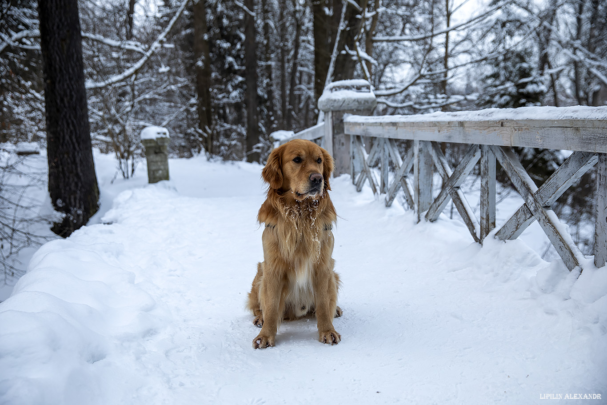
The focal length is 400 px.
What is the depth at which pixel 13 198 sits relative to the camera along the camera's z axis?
716 centimetres

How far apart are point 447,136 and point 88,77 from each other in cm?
887

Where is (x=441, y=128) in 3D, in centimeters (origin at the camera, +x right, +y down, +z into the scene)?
(120, -64, 347)

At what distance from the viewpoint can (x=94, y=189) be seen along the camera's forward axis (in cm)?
666

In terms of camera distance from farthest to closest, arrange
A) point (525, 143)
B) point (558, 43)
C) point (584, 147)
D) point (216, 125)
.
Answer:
point (216, 125), point (558, 43), point (525, 143), point (584, 147)

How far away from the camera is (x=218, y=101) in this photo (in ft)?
57.0

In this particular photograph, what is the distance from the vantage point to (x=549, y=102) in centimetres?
1088

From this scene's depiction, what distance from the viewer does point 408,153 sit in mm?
4195

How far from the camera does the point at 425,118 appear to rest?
3.71 meters

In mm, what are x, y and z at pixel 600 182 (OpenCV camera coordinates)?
(1525, -100, 2061)

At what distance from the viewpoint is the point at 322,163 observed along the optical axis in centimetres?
269

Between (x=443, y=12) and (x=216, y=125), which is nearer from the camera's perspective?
(x=443, y=12)

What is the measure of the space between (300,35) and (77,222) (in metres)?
12.7

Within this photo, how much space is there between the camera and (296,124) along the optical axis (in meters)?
20.9

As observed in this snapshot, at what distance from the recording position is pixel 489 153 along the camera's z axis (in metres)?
3.03

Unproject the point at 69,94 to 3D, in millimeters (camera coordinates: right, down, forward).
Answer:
(-3527, -1634, 6051)

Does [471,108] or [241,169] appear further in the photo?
[241,169]

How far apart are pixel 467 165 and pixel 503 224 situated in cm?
61

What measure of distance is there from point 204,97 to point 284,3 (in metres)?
5.09

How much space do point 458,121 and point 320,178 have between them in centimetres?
148

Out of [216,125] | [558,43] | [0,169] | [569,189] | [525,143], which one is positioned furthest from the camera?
[216,125]

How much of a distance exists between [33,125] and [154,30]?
15.2 ft

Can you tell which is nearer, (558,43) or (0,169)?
(0,169)
